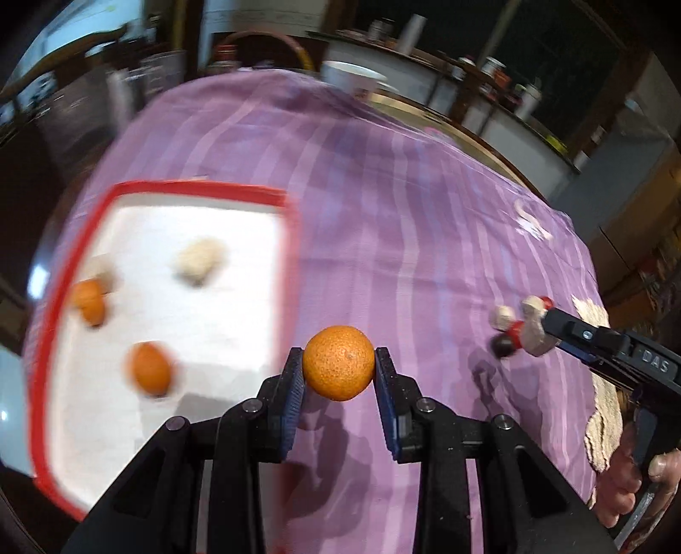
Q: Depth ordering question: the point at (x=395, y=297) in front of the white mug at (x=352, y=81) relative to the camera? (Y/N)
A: Y
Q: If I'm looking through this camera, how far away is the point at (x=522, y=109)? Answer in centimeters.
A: roughly 101.2 centimeters
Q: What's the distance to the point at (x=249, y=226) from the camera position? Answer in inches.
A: roughly 9.1 inches
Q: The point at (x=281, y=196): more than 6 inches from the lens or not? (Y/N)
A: Y
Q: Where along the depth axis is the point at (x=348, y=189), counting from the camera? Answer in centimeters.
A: roughly 29.3 centimeters
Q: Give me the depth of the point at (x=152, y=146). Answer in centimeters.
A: roughly 23.2 centimeters
